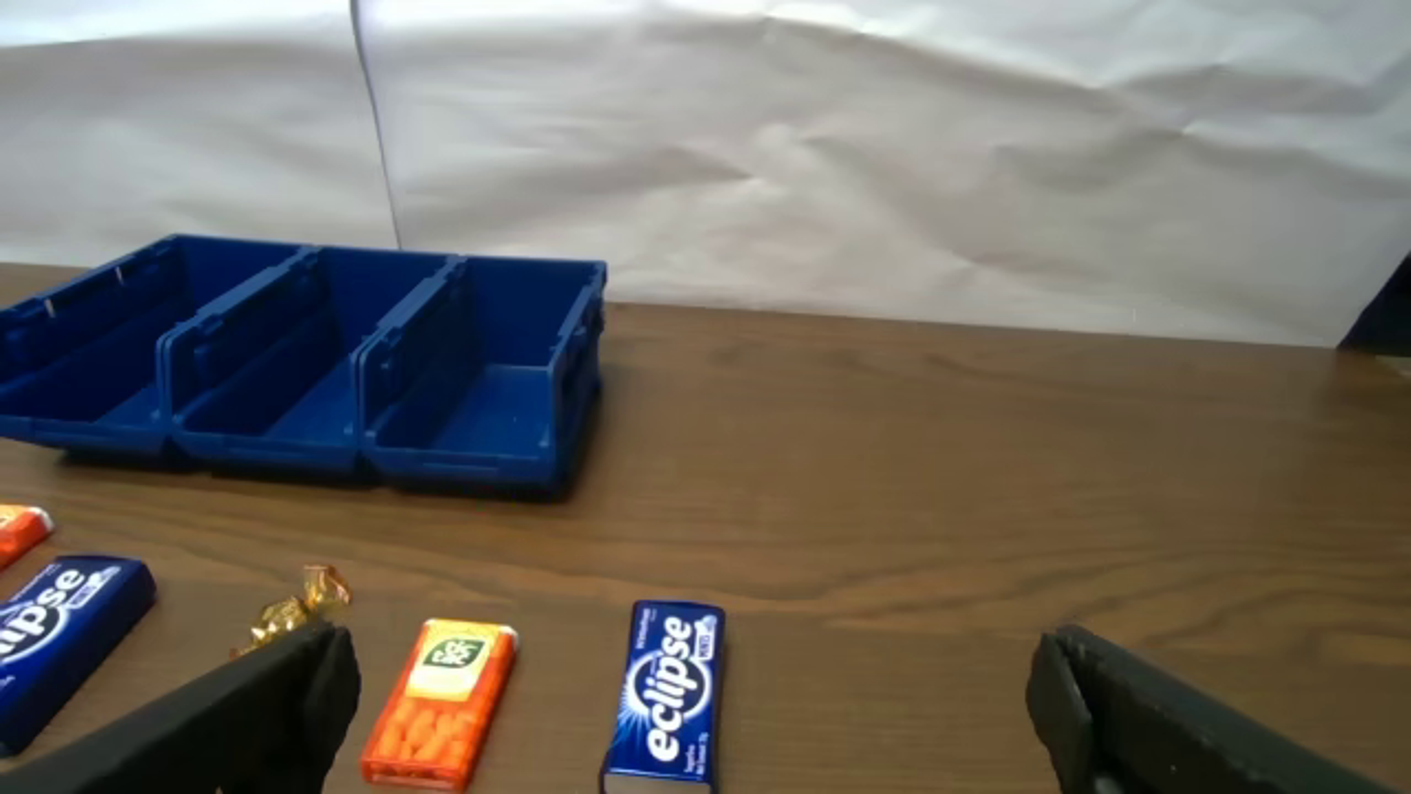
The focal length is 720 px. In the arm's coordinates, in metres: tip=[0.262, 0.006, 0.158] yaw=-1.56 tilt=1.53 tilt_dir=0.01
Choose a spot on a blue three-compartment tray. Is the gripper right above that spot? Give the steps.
Blue three-compartment tray: pixel (248, 353)
Where the gripper would land: below the picture
Gap right in the picture ~ -0.260 m
Gap up in the picture ~ 0.291 m
Picture right, in the arm's axes = (cos(yaw), sin(yaw)) = (cos(-1.56), sin(-1.56)) = (0.011, -1.000)
Picture up, in the arm's axes = (-sin(yaw), cos(yaw)) = (1.000, 0.011)
Move = gap right * picture right + gap up * picture up = -0.260 * (0.011, -1.000) + 0.291 * (1.000, 0.011) = (0.288, 0.263) m
Goal = tip + move = (0.262, 0.006) + (0.288, 0.263) = (0.550, 0.269) m
Length of the move = sqrt(0.288**2 + 0.263**2) = 0.390 m
Lined up (within 0.02 m)? 0.390 >= 0.02, so no
